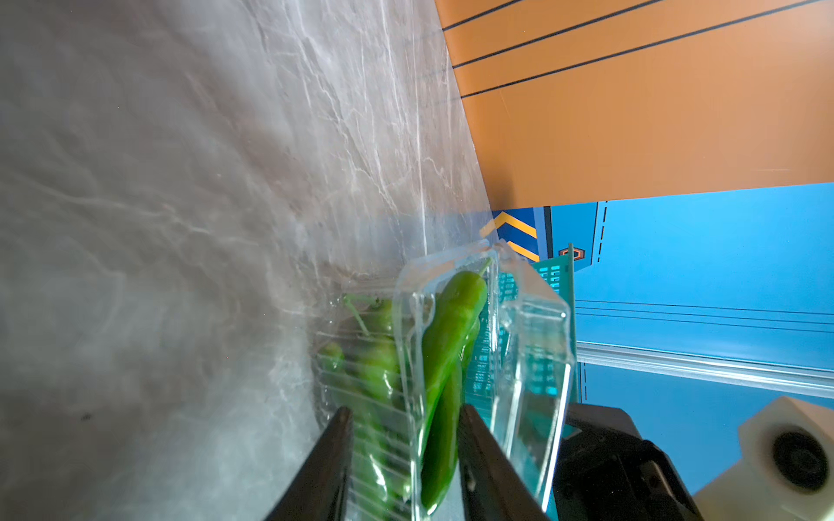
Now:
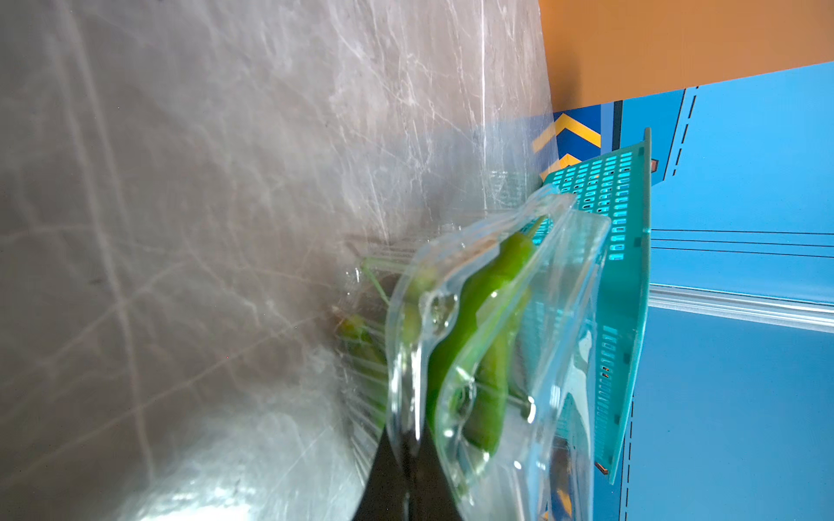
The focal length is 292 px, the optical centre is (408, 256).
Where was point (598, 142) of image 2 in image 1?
[534, 234]
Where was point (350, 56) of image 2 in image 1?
[287, 317]
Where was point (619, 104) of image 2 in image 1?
[548, 209]
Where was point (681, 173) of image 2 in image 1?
[604, 261]
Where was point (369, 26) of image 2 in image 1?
[307, 277]
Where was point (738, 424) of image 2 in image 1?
hidden
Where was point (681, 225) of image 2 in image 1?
[609, 299]
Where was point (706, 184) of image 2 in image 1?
[624, 270]
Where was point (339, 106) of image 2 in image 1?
[274, 372]
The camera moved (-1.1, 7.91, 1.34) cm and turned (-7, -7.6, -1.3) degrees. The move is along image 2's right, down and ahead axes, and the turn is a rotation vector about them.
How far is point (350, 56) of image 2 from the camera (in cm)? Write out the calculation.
In image 1: (287, 317)
Lens distortion: small, but non-square pixels can throw off triangulation
Depth by eye ≈ 11.2 cm
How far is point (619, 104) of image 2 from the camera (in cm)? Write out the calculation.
In image 1: (548, 209)
Lens distortion: small, but non-square pixels can throw off triangulation
Depth by eye ≈ 40.9 cm
